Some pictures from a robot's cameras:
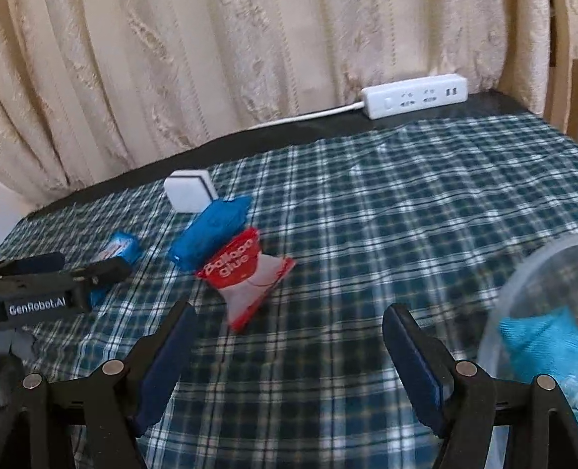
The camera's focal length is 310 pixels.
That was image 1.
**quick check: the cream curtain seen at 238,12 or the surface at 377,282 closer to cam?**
The surface at 377,282.

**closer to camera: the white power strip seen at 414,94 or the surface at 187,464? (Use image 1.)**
The surface at 187,464.

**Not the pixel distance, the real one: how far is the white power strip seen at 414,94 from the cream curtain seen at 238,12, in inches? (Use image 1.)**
11.6 inches.

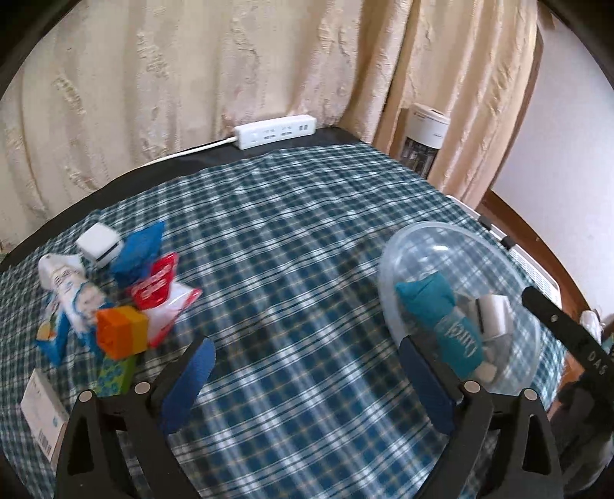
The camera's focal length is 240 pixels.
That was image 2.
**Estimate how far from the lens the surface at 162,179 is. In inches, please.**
13.0 inches.

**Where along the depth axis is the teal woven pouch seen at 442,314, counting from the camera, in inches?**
6.6 inches.

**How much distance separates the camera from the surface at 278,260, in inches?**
9.6 inches.

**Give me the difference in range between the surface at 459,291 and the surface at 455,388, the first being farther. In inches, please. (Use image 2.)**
6.9 inches.

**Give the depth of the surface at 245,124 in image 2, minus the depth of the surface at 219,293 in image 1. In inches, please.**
5.6 inches.

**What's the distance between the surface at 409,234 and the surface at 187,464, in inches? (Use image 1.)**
9.5 inches.

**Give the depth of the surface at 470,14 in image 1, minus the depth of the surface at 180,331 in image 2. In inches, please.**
5.6 inches.

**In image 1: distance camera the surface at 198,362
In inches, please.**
8.0 inches.

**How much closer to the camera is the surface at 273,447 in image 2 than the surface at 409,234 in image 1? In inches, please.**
4.2 inches.

